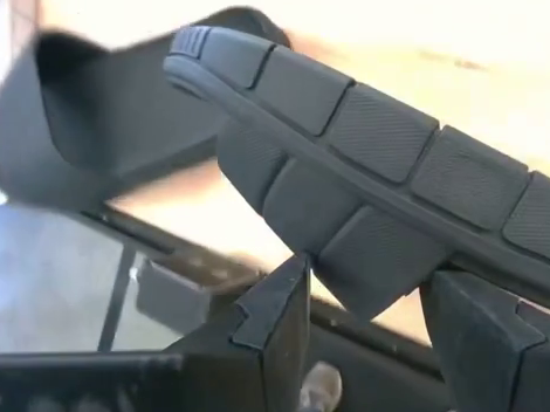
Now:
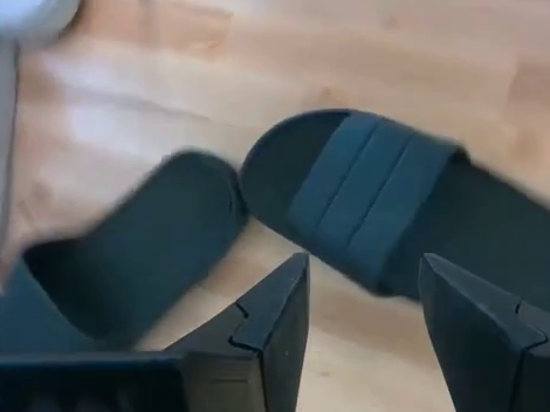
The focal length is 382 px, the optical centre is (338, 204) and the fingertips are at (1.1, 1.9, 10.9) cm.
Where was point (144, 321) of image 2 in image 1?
[135, 175]
